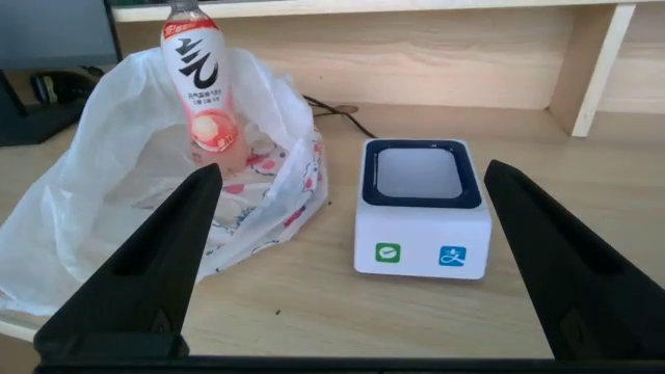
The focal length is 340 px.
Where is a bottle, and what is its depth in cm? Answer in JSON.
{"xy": [192, 39], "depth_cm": 33.4}
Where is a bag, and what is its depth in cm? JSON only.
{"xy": [84, 207], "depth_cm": 30.5}
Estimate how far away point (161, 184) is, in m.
0.409
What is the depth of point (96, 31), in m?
0.534
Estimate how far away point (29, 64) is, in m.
0.551
